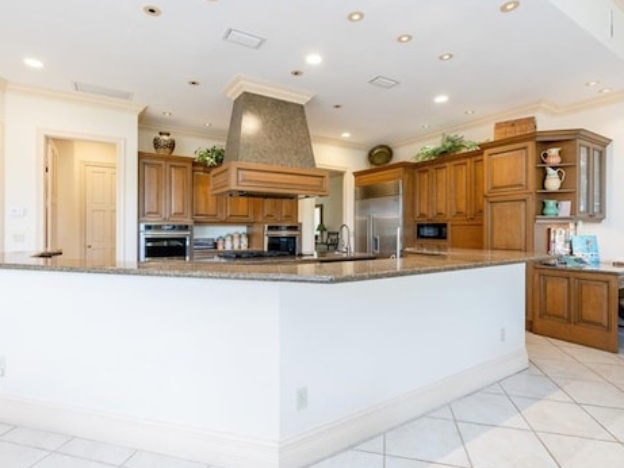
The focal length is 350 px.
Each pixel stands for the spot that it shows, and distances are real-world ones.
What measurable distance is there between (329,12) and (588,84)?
10.5 ft

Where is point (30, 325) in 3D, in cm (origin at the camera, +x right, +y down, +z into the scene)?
(-171, 55, 208)

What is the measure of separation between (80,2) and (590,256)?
5.69 metres

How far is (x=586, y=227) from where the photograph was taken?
4544 mm

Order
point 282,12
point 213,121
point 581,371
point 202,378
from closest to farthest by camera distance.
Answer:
point 202,378 < point 282,12 < point 581,371 < point 213,121

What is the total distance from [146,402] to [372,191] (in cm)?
506

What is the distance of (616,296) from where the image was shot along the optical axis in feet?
11.5

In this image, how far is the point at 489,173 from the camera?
4.54m

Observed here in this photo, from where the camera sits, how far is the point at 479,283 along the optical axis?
275 centimetres

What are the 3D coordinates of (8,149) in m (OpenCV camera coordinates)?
(-3.44, -0.96, 3.87)

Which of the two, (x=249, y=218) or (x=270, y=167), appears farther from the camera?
(x=249, y=218)

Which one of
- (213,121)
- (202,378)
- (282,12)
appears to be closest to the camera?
(202,378)

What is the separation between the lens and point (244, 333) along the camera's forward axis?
176 centimetres

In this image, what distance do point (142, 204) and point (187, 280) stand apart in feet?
11.2

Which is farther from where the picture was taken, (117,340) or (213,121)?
(213,121)

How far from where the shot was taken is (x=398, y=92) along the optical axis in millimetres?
4158

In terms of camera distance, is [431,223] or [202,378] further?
[431,223]

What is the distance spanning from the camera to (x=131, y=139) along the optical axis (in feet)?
14.8

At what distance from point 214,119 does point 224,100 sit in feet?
2.68

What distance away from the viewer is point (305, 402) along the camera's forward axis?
5.92 ft

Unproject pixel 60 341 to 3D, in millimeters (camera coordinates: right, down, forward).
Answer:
(-1485, 632, 2032)

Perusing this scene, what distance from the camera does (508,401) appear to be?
2526 mm

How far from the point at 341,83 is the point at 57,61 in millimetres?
2829
